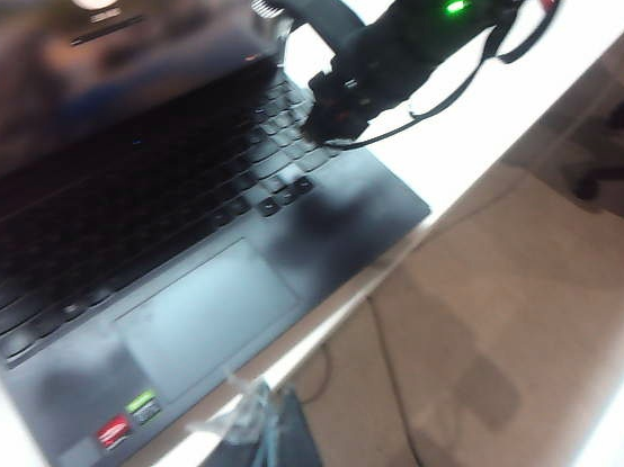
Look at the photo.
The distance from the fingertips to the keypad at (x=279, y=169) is 398 mm.
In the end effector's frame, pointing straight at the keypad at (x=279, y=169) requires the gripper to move down.
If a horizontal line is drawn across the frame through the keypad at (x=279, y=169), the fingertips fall below it.
